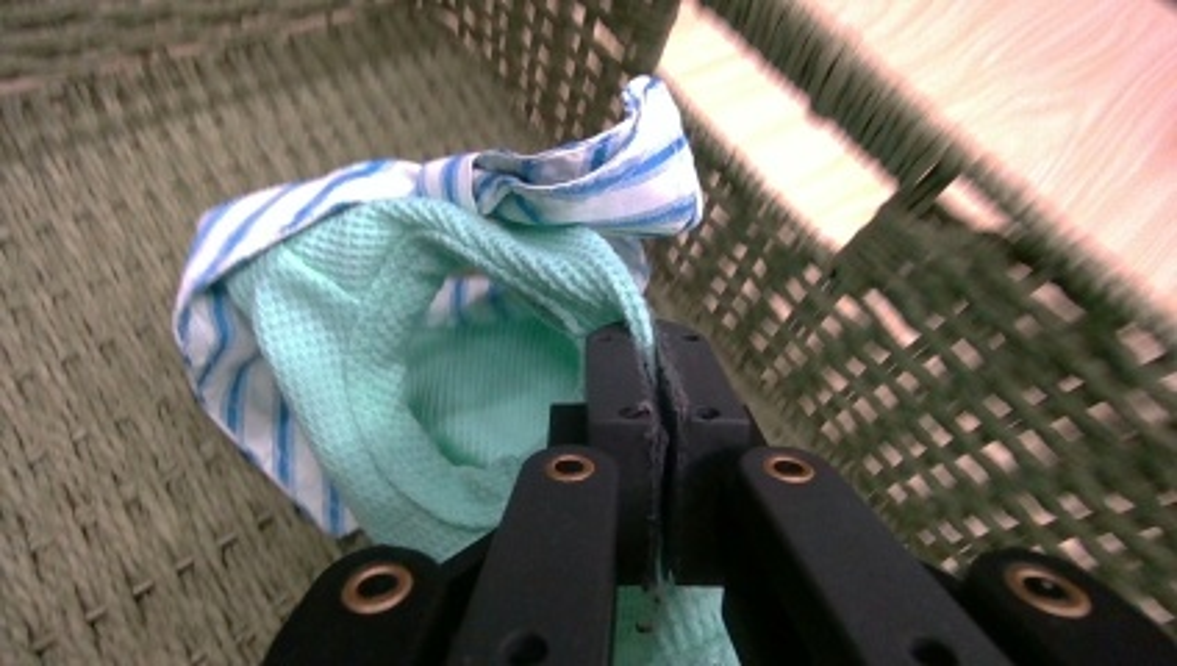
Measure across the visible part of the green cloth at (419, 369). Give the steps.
Actual size: about 7.1 cm
Endpoints: (307, 432), (617, 259)
Size in the image = sqrt((617 - 307)^2 + (432 - 259)^2) = 355 px
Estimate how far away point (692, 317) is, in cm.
23.2
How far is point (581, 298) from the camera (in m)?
0.115
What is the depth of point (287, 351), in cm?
11.7
